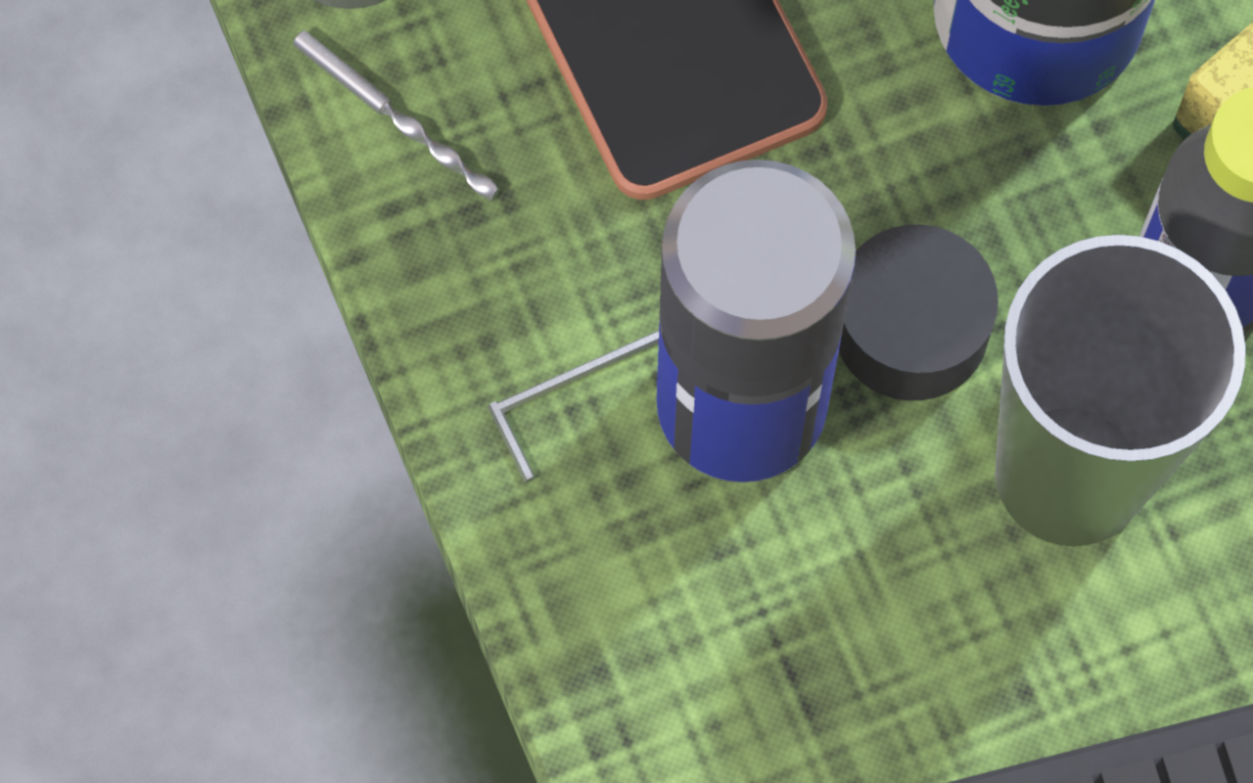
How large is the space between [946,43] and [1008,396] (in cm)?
17.4

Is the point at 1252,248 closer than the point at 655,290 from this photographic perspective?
Yes

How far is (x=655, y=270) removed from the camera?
101.6 cm

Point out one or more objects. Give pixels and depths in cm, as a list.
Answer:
- cap (917, 312): 98.4 cm

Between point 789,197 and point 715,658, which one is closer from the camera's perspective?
point 789,197

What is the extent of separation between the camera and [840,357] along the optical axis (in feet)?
3.302

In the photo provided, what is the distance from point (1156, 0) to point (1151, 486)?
0.665ft

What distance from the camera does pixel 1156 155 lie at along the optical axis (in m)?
1.030

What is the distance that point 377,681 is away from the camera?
1.643 meters

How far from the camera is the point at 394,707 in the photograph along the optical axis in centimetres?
163.9

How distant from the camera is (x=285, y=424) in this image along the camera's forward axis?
169.0 centimetres

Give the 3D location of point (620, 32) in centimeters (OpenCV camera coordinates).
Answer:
(-0.2, -11.6, 103.5)

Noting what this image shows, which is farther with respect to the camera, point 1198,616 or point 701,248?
point 1198,616

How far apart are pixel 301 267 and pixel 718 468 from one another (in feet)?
2.539

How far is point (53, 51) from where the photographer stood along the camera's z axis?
176.3cm

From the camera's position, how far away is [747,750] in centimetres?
96.4

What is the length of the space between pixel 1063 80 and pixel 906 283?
8.7cm

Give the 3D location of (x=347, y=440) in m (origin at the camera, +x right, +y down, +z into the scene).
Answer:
(-0.147, 0.026, 1.687)
